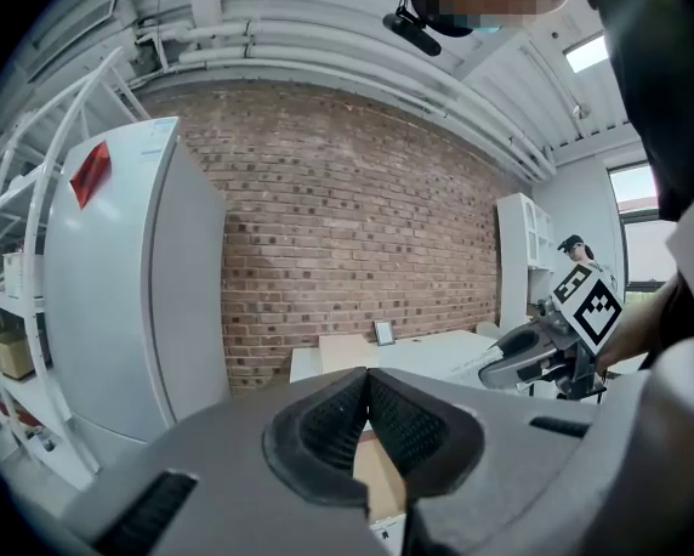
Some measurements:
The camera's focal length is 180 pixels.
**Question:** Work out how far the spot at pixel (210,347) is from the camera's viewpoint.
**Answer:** 63.9 centimetres

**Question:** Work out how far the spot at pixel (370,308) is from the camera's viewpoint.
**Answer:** 105.8 centimetres

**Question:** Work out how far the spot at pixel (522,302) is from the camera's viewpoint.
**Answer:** 114.9 centimetres

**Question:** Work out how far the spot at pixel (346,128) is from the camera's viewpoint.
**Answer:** 101.4 centimetres

